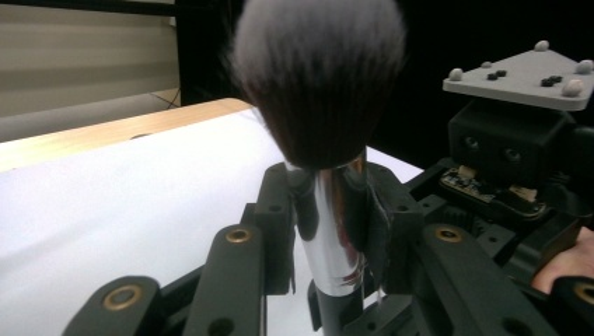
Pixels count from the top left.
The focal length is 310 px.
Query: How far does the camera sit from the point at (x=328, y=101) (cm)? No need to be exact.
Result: Maybe 7 centimeters.
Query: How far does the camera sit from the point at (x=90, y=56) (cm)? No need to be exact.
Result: Maybe 131 centimeters.
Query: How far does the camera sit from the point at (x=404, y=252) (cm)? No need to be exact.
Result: Maybe 7 centimeters.
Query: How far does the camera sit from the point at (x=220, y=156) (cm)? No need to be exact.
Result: Maybe 40 centimeters.
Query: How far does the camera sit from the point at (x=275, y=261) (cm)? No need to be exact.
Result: Maybe 8 centimeters.
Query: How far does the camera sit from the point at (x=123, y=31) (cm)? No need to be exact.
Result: Maybe 137 centimeters.
